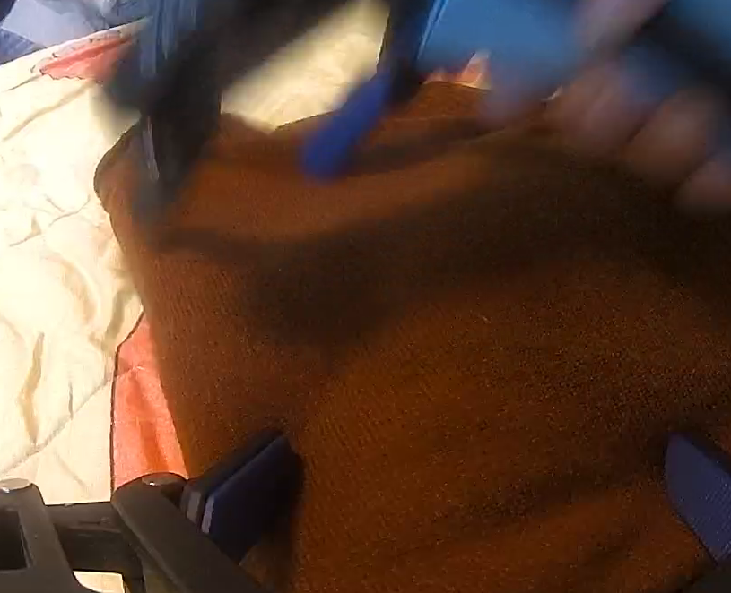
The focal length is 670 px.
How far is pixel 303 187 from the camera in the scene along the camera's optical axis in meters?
0.226

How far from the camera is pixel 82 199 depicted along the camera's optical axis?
31.5cm

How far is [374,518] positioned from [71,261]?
0.204 metres

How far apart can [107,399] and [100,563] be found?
0.125m

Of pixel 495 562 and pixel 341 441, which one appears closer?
pixel 495 562

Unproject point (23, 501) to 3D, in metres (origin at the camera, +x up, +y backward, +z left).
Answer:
(-0.031, -0.090, 0.054)

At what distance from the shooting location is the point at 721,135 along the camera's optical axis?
122 mm

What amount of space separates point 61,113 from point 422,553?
411 mm

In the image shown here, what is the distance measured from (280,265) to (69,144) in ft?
0.846

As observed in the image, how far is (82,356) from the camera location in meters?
0.224

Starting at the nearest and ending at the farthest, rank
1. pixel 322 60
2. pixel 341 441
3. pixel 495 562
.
pixel 495 562 → pixel 341 441 → pixel 322 60

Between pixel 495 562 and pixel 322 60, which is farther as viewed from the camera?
pixel 322 60

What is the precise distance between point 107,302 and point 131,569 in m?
0.172

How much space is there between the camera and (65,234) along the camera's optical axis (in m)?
0.290

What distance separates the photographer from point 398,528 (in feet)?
0.416

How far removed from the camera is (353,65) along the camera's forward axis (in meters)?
0.400

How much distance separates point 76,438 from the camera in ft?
0.639

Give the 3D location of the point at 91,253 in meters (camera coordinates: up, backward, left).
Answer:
(0.018, -0.274, 0.120)

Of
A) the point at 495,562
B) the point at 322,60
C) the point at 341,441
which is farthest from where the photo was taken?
the point at 322,60

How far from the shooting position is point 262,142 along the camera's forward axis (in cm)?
25.8

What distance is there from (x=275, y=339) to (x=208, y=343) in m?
0.019

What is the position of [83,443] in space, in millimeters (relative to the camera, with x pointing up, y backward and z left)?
(-45, -193, 89)
